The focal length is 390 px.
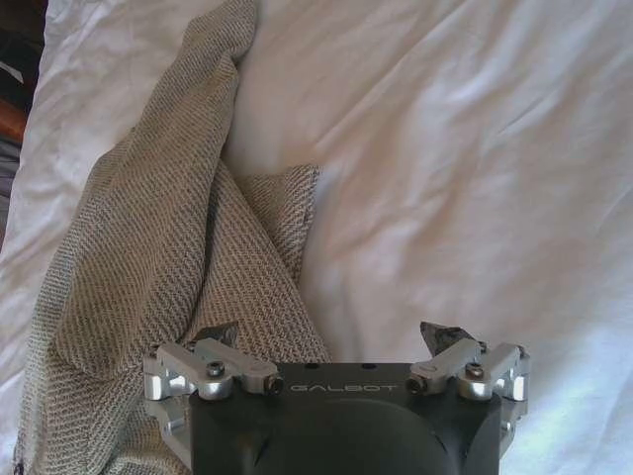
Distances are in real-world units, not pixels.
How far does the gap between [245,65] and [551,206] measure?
390 mm

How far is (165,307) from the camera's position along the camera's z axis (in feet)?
0.995

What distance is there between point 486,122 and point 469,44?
0.262 ft

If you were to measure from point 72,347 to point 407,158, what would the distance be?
30.3cm

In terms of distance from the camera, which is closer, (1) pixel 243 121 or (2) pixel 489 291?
(2) pixel 489 291

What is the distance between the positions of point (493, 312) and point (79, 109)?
2.616 ft

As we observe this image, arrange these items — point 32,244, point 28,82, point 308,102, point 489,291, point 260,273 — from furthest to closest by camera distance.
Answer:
point 28,82 → point 32,244 → point 308,102 → point 260,273 → point 489,291

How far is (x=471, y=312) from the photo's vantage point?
0.233 meters

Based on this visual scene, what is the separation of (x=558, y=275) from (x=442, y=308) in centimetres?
6.7

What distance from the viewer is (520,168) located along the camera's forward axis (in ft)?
0.794

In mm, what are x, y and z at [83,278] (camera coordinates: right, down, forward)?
(-209, 35, 352)

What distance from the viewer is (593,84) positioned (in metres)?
0.232

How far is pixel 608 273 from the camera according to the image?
0.198m

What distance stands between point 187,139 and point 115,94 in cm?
35.3

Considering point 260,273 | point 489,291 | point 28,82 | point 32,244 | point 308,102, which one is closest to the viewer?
point 489,291

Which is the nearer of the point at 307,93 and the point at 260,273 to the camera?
the point at 260,273

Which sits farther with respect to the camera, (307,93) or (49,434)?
(307,93)

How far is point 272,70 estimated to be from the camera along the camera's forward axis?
1.447 feet

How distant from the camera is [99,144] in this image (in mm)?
618

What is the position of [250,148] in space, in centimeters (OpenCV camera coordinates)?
(-6.5, -9.7, 41.2)

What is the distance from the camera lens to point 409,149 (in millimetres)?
300

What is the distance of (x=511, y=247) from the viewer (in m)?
0.231

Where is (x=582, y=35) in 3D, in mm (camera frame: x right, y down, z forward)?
(178, -136, 253)
